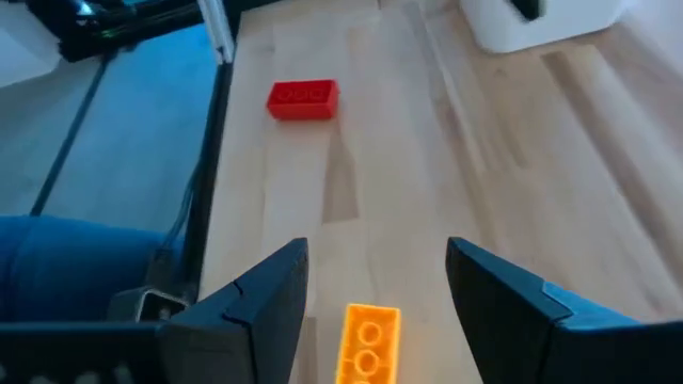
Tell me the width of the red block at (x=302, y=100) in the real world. approx. 1.4 inches
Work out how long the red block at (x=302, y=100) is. approx. 2.7 inches
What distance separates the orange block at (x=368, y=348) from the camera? approx. 7.8 inches
